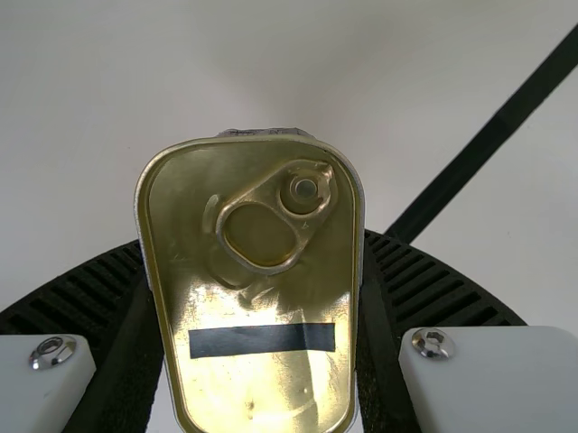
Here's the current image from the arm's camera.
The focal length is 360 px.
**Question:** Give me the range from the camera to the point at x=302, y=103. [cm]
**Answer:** 23.0 centimeters

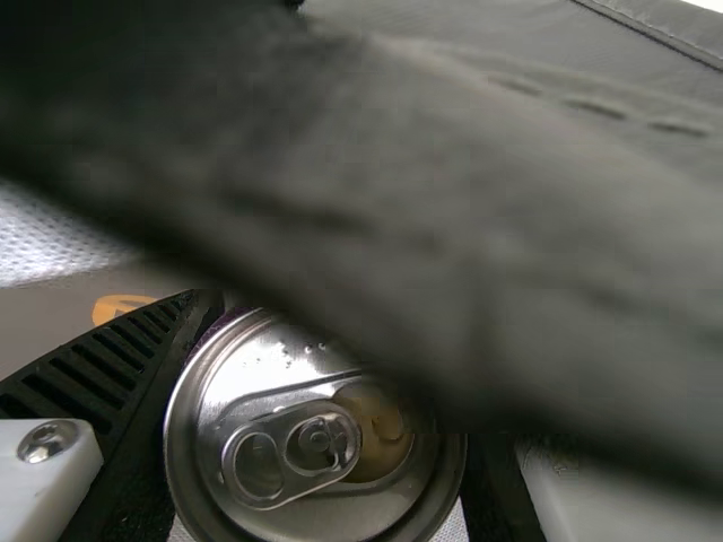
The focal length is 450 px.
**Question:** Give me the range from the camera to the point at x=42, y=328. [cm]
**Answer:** 23.7 centimeters

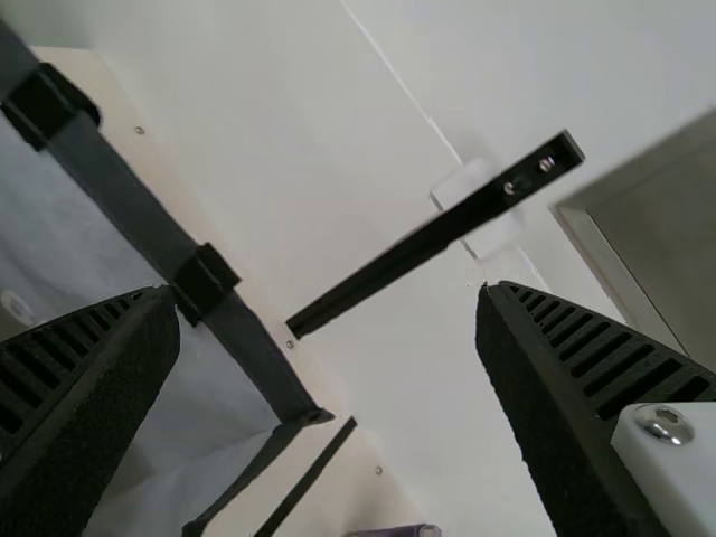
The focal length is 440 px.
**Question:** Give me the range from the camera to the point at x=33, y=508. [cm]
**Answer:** 6.0 centimeters

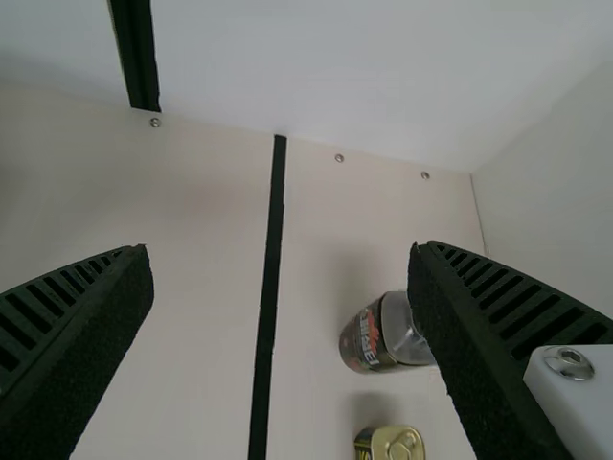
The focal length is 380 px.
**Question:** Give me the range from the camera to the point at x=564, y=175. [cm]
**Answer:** 44.0 centimeters

